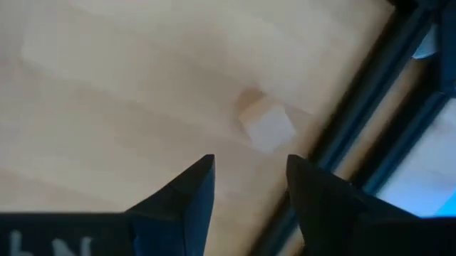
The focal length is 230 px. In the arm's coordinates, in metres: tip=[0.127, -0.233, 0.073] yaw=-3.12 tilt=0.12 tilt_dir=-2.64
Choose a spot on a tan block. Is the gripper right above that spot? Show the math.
Tan block: at (266, 124)
Where the gripper would land: (231, 122)
Offset right in the image ≈ 0.023 m
Offset up in the image ≈ 0.004 m
Image right, in the arm's axes = (cos(yaw), sin(yaw)) = (cos(-3.12), sin(-3.12)) = (-1.000, -0.022)
Image up, in the arm's axes = (-sin(yaw), cos(yaw)) = (0.022, -1.000)
Move = offset right * image right + offset up * image up = 0.023 * (-1.000, -0.022) + 0.004 * (0.022, -1.000) = (-0.023, -0.005) m
Goal = tip + move = (0.127, -0.233) + (-0.023, -0.005) = (0.104, -0.238) m
Length of the move = sqrt((-0.023)^2 + (-0.005)^2) = 0.024 m
Lined up (within 0.02 m)? 0.024 >= 0.02, so no
